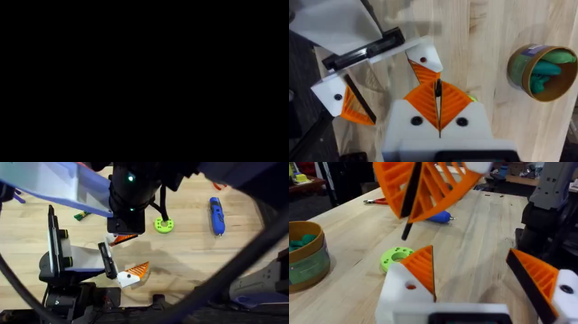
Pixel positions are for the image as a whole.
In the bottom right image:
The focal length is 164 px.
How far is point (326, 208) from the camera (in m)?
2.80
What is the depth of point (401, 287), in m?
0.11
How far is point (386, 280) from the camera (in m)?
0.11
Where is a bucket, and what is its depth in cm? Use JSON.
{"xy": [305, 259], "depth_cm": 30.8}
